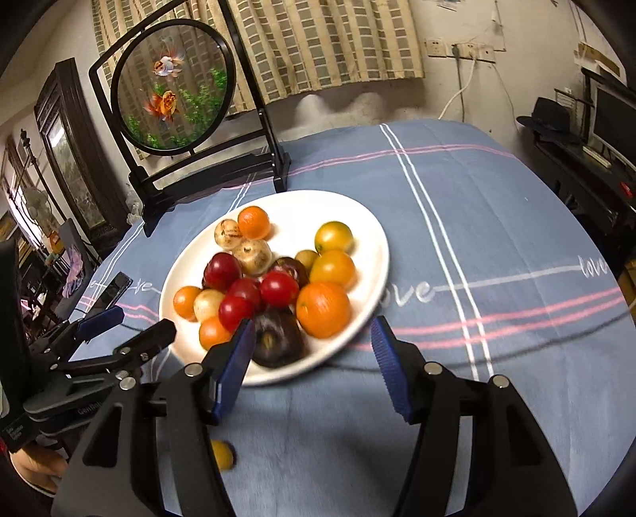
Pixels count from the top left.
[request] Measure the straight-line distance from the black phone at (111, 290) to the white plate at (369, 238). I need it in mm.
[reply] 461 mm
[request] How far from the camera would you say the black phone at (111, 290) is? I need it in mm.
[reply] 344 mm
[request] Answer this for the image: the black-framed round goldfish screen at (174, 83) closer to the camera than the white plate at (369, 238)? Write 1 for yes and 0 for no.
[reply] 0
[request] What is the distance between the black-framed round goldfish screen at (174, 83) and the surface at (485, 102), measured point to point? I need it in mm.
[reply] 1153 mm
